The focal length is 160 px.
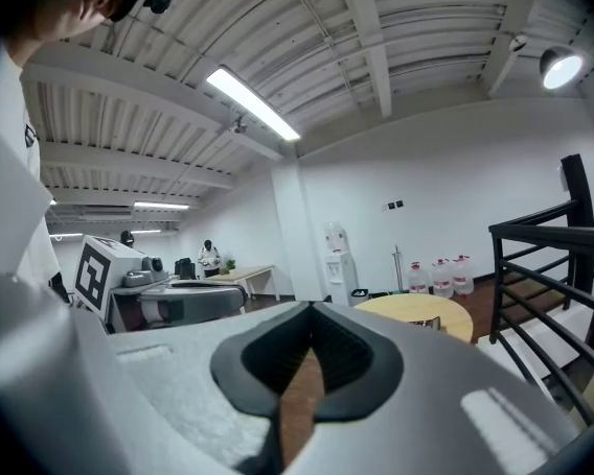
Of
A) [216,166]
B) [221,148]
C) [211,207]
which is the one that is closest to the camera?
[221,148]

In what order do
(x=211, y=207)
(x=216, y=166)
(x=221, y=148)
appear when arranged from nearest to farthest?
(x=221, y=148)
(x=216, y=166)
(x=211, y=207)

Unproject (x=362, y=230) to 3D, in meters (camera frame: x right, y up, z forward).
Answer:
(0.954, 0.103, 2.186)

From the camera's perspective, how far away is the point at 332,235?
2.19m

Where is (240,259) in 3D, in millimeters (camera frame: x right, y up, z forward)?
(-1320, -511, 3583)

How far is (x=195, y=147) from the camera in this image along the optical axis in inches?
89.25

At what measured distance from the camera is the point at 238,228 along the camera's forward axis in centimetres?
353.6

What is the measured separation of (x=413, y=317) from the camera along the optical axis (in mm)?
550

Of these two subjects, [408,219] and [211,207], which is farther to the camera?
[211,207]

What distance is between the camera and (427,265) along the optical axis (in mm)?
1743

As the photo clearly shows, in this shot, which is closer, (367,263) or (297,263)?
(367,263)

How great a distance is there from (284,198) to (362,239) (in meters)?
1.43

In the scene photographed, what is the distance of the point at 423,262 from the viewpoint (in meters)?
1.77

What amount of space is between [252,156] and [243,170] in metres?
0.54

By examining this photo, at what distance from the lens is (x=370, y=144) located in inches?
78.98

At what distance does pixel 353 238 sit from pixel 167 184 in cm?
413.6

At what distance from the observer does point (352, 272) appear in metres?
2.21

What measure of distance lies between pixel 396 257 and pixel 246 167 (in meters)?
3.45

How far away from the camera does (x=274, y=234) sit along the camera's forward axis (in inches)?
119.58

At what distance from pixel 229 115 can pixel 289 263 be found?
2.40 meters

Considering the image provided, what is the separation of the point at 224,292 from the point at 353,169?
2484 mm

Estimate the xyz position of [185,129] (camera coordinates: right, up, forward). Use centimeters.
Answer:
(-171.3, 158.3, 185.1)
